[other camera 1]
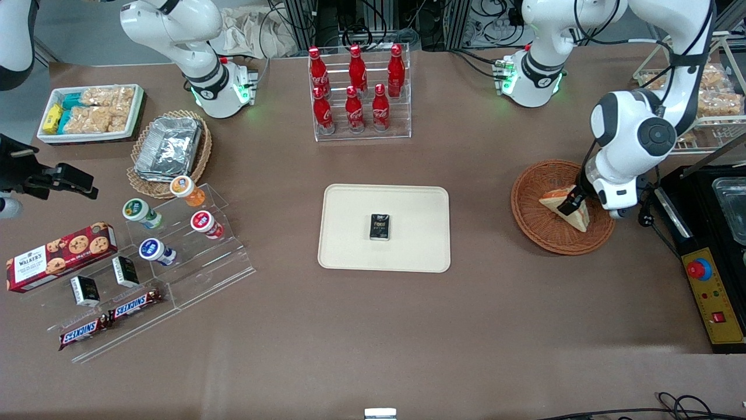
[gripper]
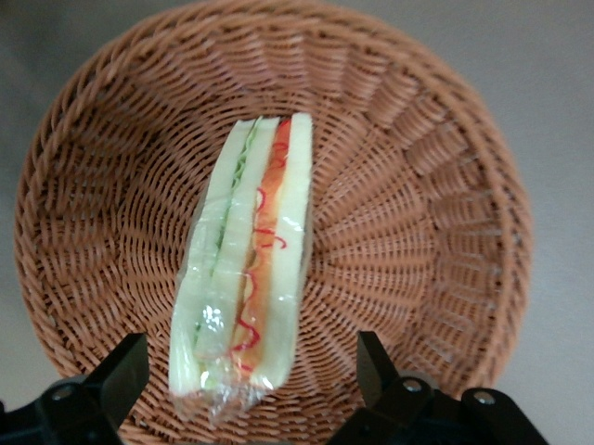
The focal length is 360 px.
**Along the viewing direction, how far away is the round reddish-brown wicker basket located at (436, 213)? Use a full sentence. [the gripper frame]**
Along the camera's viewing axis, the round reddish-brown wicker basket located at (436, 213) is 22.2 cm out.

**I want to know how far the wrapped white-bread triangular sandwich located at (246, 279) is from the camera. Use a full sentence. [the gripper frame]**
Measured from the camera, the wrapped white-bread triangular sandwich located at (246, 279) is 15.0 cm away.

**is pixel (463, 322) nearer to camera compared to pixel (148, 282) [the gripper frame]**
Yes.

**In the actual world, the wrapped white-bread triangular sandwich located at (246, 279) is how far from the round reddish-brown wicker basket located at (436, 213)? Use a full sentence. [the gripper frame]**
From the wrapped white-bread triangular sandwich located at (246, 279) to the round reddish-brown wicker basket located at (436, 213) it is 13.2 cm.

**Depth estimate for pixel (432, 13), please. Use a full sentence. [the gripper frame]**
By my estimate, pixel (432, 13) is 21.6 cm from the camera.

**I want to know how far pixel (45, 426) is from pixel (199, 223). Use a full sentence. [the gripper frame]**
The real-world distance between pixel (45, 426) and pixel (199, 223) is approximately 9.6 cm.

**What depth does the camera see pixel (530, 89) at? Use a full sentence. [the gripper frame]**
Pixel (530, 89) appears at a camera distance of 22.2 cm.

